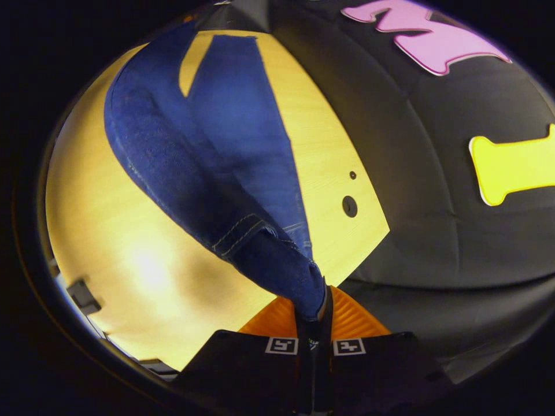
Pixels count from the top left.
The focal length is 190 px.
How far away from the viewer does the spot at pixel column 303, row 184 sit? 346 millimeters
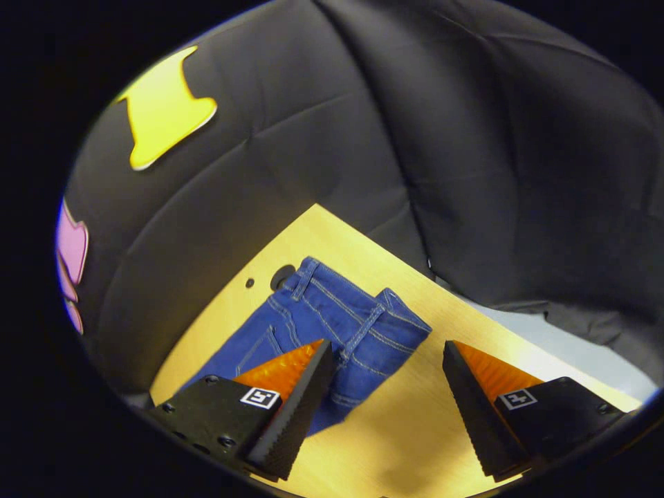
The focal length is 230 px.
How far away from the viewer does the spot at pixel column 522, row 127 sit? 217 millimeters
